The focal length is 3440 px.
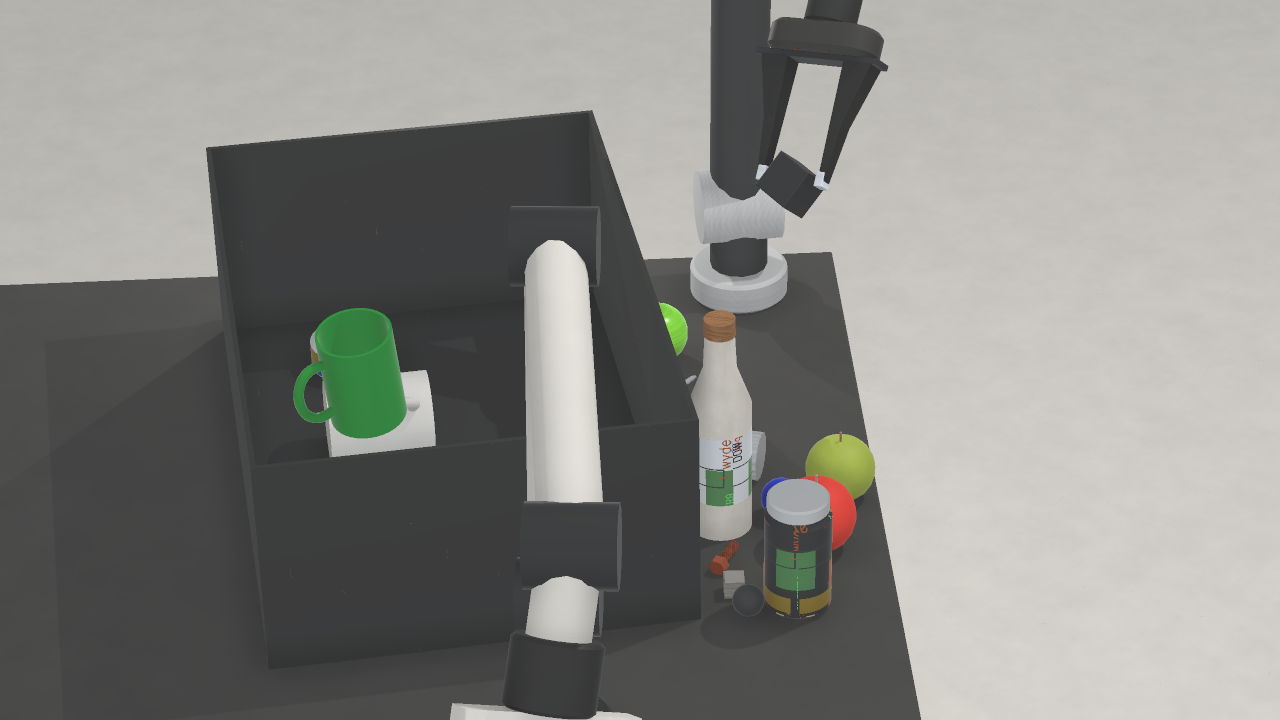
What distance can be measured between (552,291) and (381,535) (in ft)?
1.318

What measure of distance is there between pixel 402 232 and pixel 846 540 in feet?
2.091

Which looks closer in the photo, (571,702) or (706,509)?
(571,702)

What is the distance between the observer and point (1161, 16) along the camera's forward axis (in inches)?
224.45

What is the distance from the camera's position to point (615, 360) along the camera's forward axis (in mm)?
3558

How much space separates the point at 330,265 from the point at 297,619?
60.2cm

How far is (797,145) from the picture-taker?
5.345 m

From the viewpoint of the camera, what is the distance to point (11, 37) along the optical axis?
5709 mm

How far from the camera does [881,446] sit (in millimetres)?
4627

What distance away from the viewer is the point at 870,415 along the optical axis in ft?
15.393

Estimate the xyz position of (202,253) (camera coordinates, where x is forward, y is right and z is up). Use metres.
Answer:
(5.095, -0.648, 0.158)

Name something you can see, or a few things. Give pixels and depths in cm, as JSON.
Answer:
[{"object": "block", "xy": [732, 582], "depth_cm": 320.1}]

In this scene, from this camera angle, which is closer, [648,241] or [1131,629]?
[1131,629]

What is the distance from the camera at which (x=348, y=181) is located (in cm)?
355.9

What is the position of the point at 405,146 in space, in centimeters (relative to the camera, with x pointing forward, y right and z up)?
(354.9, -24.2, 22.0)

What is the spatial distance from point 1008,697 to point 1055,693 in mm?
58

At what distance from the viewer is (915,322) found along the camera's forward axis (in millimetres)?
4895

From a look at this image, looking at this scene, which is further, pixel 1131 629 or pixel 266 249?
pixel 1131 629
